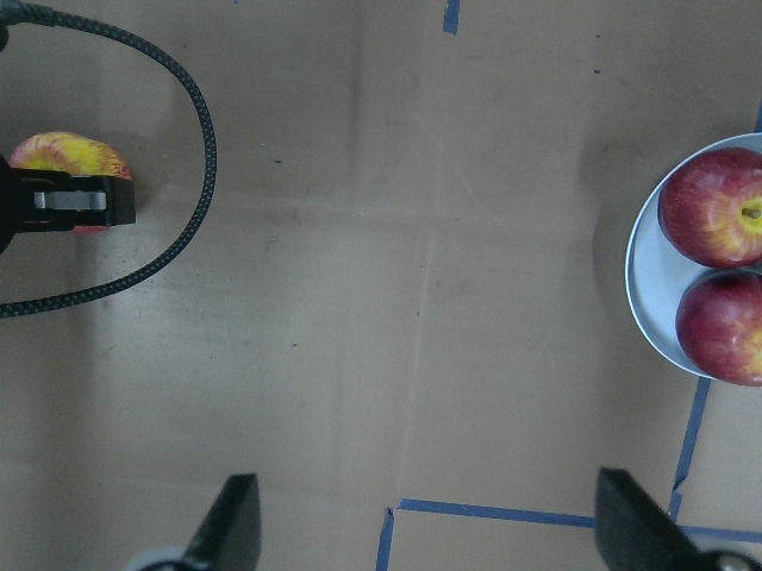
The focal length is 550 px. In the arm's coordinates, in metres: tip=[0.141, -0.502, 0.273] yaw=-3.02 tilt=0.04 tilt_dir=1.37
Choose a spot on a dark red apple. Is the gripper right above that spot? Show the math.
Dark red apple: at (718, 321)
Spot straight below the gripper: (405, 312)
Offset right in the picture: about 0.213 m
Offset up in the picture: about 0.001 m
Picture right, in the arm's axes = (cos(yaw), sin(yaw)) = (cos(-3.02), sin(-3.02)) = (-0.993, -0.121)
Picture up, in the arm's axes = (-sin(yaw), cos(yaw)) = (0.121, -0.993)
Move = offset right * picture right + offset up * picture up = 0.213 * (-0.993, -0.121) + 0.001 * (0.121, -0.993) = (-0.211, -0.027) m
Goal = tip + move = (0.141, -0.502) + (-0.211, -0.027) = (-0.070, -0.529) m
Length of the move = sqrt((-0.211)^2 + (-0.027)^2) = 0.213 m
Lined up (within 0.02 m)? 0.213 >= 0.02, so no
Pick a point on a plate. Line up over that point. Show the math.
Plate: at (657, 273)
Spot straight below the gripper: (405, 312)
Offset right in the picture: about 0.193 m
Offset up in the picture: about 0.029 m
Picture right, in the arm's axes = (cos(yaw), sin(yaw)) = (cos(-3.02), sin(-3.02)) = (-0.993, -0.121)
Picture up, in the arm's axes = (-sin(yaw), cos(yaw)) = (0.121, -0.993)
Move = offset right * picture right + offset up * picture up = 0.193 * (-0.993, -0.121) + 0.029 * (0.121, -0.993) = (-0.188, -0.052) m
Goal = tip + move = (0.141, -0.502) + (-0.188, -0.052) = (-0.047, -0.554) m
Length of the move = sqrt((-0.188)^2 + (-0.052)^2) = 0.195 m
Lined up before the move (within 0.02 m)? 0.195 >= 0.02, so no
